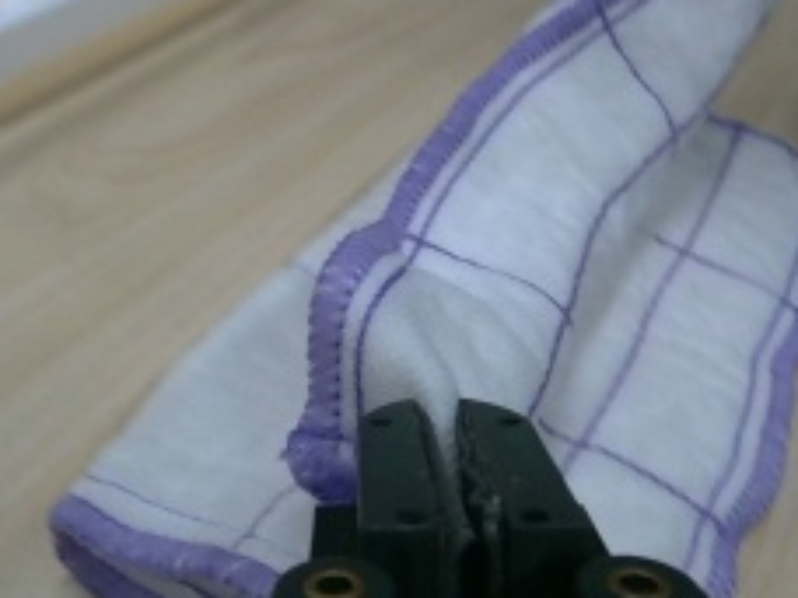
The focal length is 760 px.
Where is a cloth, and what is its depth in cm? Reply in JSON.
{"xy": [572, 274], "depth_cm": 16.7}
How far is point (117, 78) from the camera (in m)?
0.248
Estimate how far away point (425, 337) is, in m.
0.120
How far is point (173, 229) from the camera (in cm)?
21.0
